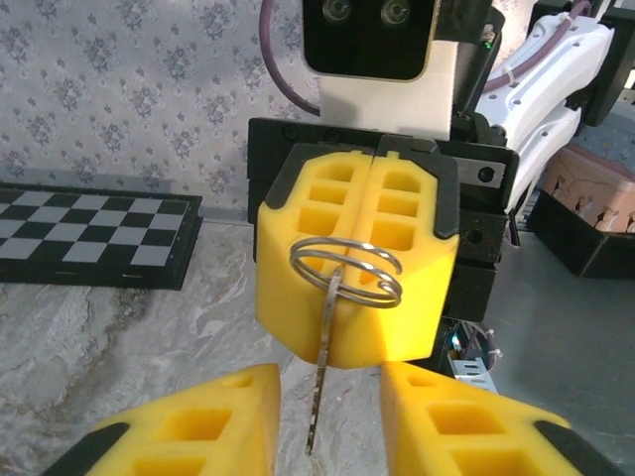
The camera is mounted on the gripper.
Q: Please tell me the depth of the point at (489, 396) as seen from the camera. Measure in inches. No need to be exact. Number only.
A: 3
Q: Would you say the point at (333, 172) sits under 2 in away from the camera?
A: no
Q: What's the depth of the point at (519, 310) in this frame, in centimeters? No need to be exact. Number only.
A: 57
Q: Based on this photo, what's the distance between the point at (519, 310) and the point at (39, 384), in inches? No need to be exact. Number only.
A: 24
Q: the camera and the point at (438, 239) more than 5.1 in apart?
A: no
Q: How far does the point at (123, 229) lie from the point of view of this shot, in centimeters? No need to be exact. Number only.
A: 52
